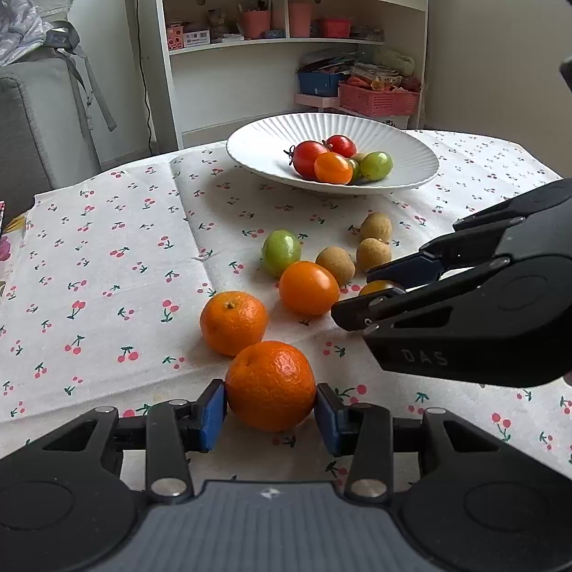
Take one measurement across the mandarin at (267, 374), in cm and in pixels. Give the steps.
True size ≈ 3.9 cm
Edges: (261, 342), (279, 431)
Size in the image = √((279 − 261)² + (431 − 342)²) = 91 px
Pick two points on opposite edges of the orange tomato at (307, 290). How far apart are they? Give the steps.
True size ≈ 3.1 cm
Edges: (297, 312), (320, 266)
Size in the image = √((320 − 297)² + (312 − 266)²) = 51 px
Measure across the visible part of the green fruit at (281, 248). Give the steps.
True size ≈ 2.9 cm
Edges: (264, 265), (295, 237)
Size in the image = √((295 − 264)² + (265 − 237)²) = 42 px
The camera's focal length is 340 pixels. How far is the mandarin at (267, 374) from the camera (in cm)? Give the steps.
Distance from the camera = focal length × true size ÷ size in the image = 340 × 3.9 ÷ 91 = 14.6 cm
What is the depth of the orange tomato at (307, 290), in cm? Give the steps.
Distance from the camera = focal length × true size ÷ size in the image = 340 × 3.1 ÷ 51 = 20.7 cm
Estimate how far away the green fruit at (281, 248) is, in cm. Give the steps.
Distance from the camera = focal length × true size ÷ size in the image = 340 × 2.9 ÷ 42 = 23.5 cm
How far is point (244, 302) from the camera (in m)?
0.185
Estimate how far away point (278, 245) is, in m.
0.225
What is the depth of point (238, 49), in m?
1.020
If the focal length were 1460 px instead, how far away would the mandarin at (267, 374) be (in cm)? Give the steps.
Distance from the camera = focal length × true size ÷ size in the image = 1460 × 3.9 ÷ 91 = 62.6 cm
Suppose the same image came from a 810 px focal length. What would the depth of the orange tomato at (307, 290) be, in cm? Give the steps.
Distance from the camera = focal length × true size ÷ size in the image = 810 × 3.1 ÷ 51 = 49.2 cm
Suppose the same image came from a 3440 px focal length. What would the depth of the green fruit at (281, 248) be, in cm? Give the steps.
Distance from the camera = focal length × true size ÷ size in the image = 3440 × 2.9 ÷ 42 = 237.5 cm
